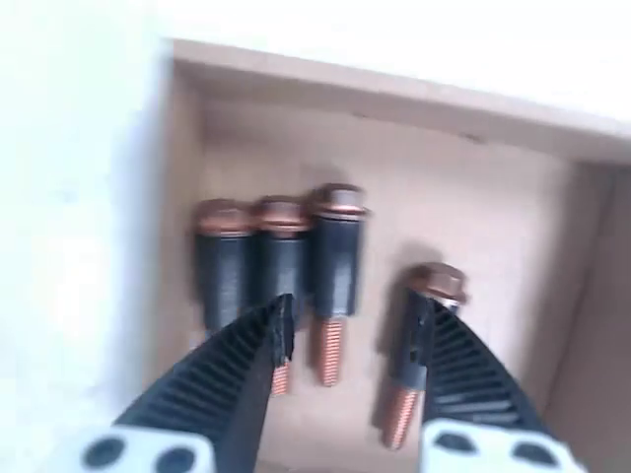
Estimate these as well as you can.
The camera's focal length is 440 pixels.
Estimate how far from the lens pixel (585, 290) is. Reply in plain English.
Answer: Close to 16.8 centimeters.
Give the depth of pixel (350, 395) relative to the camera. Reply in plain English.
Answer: 17.6 centimeters or so.
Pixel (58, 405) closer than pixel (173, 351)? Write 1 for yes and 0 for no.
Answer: 0
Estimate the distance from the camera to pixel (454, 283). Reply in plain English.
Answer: Somewhere near 15.3 centimeters.
